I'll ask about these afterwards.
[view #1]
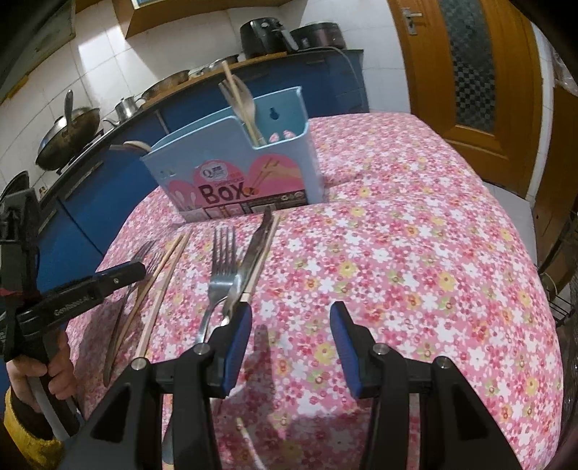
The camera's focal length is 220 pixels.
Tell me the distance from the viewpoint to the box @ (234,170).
Around 197mm.
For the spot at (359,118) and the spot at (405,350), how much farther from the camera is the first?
Around 275mm.
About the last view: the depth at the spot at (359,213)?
Around 182mm.
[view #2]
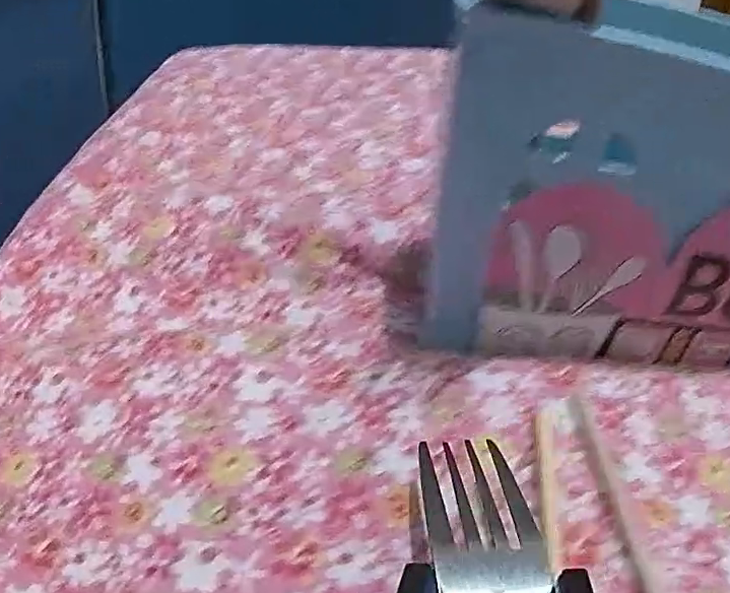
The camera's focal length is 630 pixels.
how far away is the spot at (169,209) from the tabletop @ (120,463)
Around 126mm.
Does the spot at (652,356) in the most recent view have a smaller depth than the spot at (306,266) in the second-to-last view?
No.
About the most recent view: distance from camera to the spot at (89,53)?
Around 463mm.
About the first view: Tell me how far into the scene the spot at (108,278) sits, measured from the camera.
Around 149mm.
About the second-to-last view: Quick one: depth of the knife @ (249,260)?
Around 183mm.
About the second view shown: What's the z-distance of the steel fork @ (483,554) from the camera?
Around 118mm.
